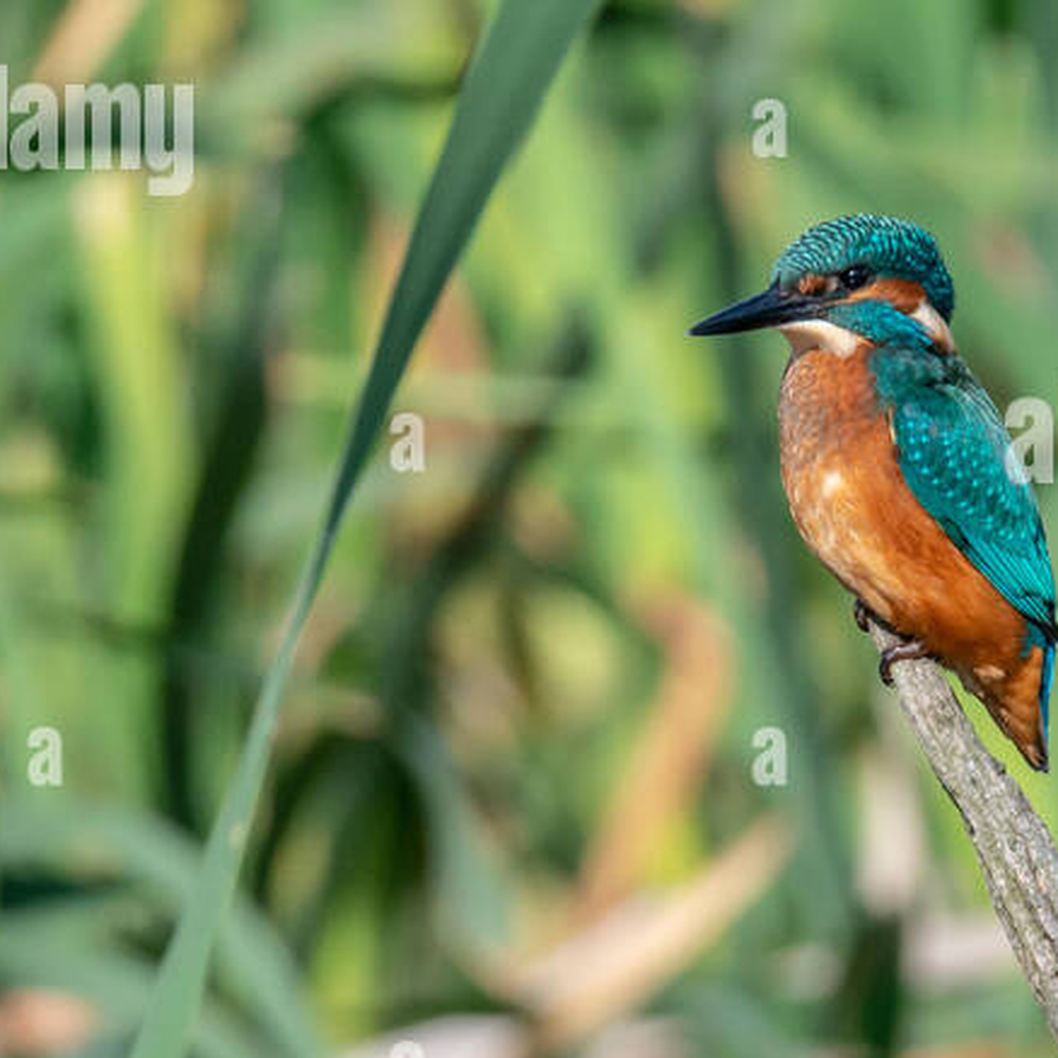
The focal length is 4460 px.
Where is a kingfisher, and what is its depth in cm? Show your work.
Location: (907, 469)
Edge pixels: (805, 233), (1039, 764)
Size in pixels = √((1039 - 805)² + (764 - 233)²) = 580 px
Real size ≈ 15.6 cm
Depth = focal length · real size / size in pixels = 4460 · 15.6 / 580 = 120.0 cm
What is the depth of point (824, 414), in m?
1.179
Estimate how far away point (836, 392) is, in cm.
118.8
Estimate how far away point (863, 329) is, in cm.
122.8
